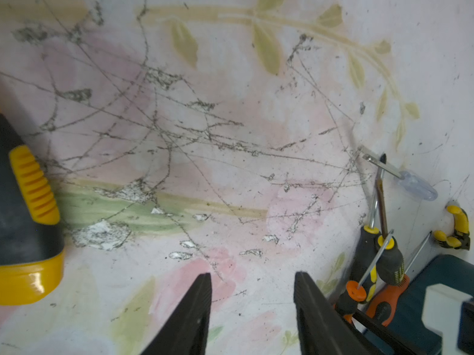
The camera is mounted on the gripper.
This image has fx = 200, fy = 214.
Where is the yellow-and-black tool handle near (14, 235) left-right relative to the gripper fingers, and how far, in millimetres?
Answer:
102 millimetres left.
